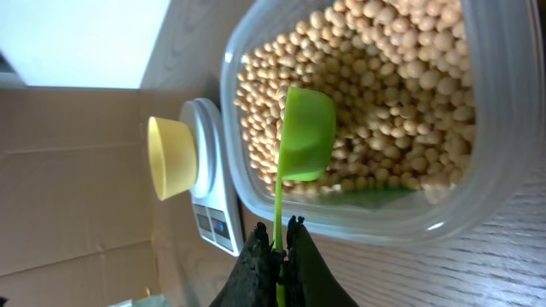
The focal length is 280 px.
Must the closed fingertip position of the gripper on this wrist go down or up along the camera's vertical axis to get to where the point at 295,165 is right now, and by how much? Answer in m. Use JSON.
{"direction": "up", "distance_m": 0.029}

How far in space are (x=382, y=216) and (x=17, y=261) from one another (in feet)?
3.956

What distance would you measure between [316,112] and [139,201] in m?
1.116

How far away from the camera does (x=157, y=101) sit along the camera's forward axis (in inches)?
30.66

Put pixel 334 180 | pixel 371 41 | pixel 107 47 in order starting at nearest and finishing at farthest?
pixel 371 41
pixel 334 180
pixel 107 47

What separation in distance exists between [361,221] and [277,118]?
0.084m

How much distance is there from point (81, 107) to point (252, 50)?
1077 mm

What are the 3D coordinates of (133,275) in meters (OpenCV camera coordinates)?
(-0.521, 0.469, 1.046)

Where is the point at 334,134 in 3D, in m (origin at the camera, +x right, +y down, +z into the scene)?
(0.029, -0.008, 0.126)

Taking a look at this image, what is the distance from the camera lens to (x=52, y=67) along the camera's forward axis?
82.2 cm

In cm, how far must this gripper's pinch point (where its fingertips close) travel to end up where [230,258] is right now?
34.1

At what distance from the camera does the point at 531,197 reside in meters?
0.114

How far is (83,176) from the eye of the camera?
0.990 meters

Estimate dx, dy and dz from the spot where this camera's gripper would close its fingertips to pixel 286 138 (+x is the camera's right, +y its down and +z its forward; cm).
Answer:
(0.7, -4.0, 2.0)

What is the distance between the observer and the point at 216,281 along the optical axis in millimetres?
472

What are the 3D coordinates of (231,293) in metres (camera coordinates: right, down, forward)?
(-0.009, 0.031, 0.061)

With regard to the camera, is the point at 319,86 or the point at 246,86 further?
the point at 246,86

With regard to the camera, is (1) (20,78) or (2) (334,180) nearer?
(2) (334,180)

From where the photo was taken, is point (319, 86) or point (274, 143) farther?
point (274, 143)

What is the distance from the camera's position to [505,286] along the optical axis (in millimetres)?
125

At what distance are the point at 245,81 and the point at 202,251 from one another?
0.431 m

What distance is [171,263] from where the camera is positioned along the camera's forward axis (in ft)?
2.618

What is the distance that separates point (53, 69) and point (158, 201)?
513 mm

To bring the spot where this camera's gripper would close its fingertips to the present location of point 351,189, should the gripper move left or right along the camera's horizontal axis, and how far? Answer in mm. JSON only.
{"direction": "right", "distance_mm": 39}

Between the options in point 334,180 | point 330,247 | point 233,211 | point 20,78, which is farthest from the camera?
point 20,78

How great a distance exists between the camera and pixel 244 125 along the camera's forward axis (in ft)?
0.615

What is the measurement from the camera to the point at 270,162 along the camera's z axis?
171mm
